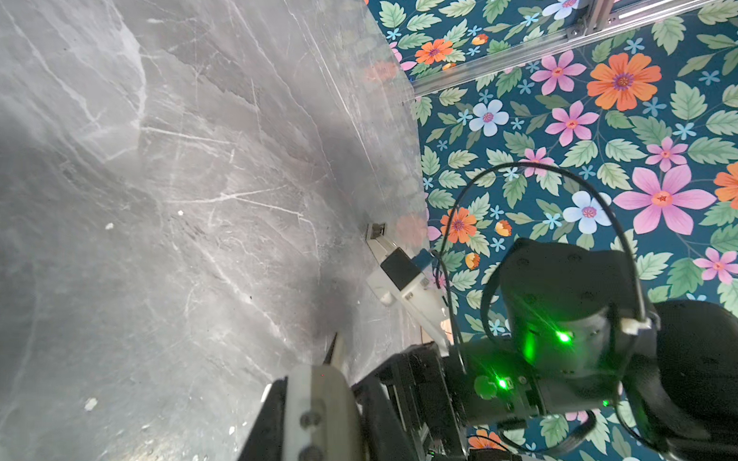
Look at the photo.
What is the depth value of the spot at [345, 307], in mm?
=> 360 mm
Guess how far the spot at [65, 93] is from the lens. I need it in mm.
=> 125 mm
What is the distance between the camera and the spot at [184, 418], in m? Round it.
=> 0.17 m
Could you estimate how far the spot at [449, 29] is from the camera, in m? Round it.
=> 0.71 m
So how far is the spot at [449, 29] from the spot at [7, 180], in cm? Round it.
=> 79 cm
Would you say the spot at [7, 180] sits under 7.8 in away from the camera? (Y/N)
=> Y
